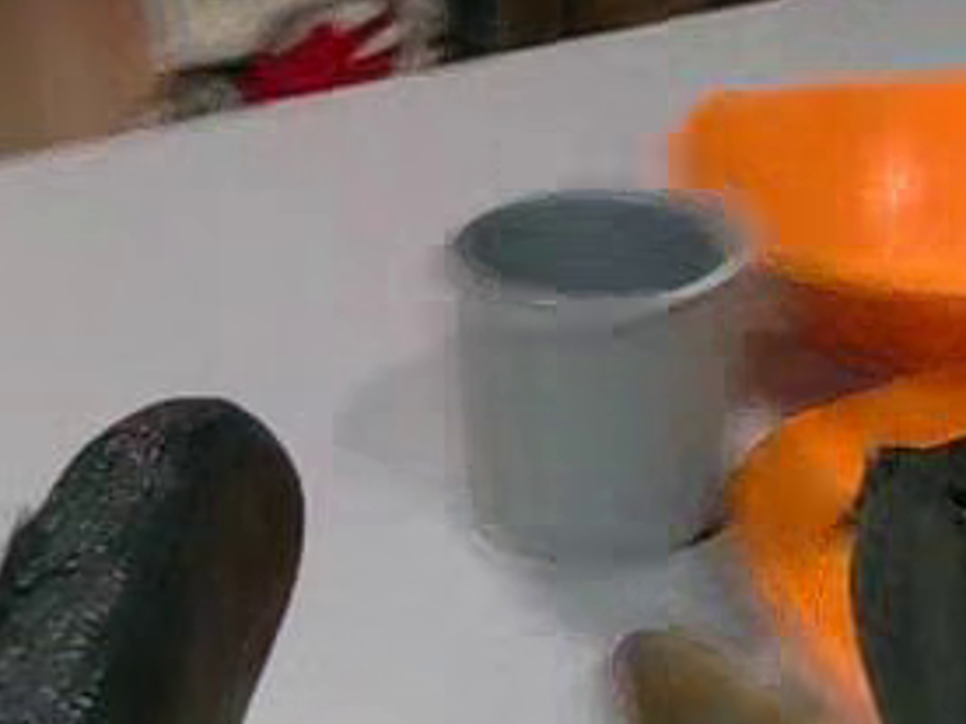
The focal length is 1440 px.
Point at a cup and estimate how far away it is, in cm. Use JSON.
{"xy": [593, 372], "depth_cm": 35.8}
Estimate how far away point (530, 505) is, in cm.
38.3
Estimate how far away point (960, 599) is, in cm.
8.5
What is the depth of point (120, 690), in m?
0.07
